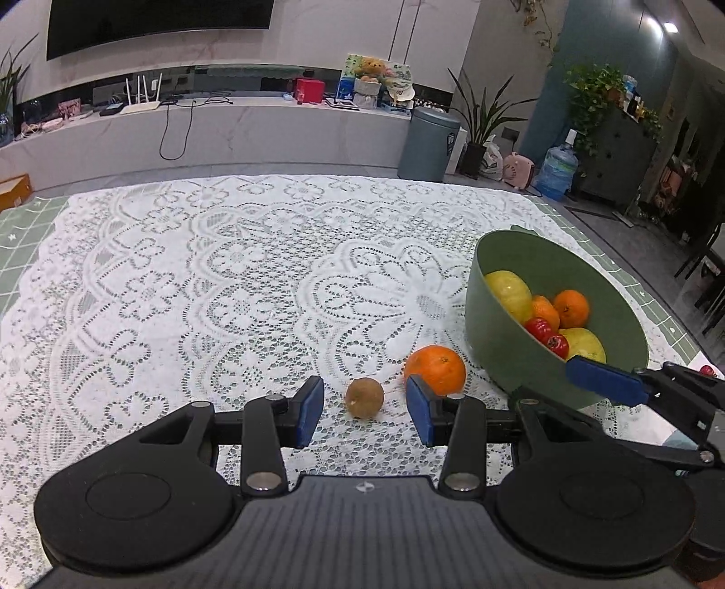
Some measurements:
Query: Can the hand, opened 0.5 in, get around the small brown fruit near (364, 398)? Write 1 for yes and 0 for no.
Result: 0
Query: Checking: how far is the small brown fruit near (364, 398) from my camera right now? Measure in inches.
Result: 8.7 in.
